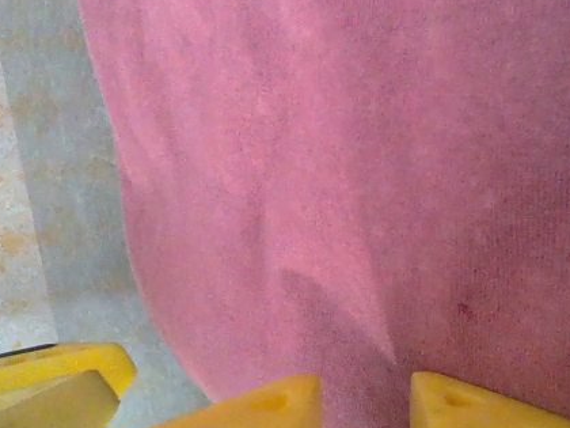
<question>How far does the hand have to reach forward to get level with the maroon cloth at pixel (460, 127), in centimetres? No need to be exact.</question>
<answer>1</answer>
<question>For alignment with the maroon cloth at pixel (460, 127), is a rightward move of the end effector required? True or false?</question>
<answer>true</answer>
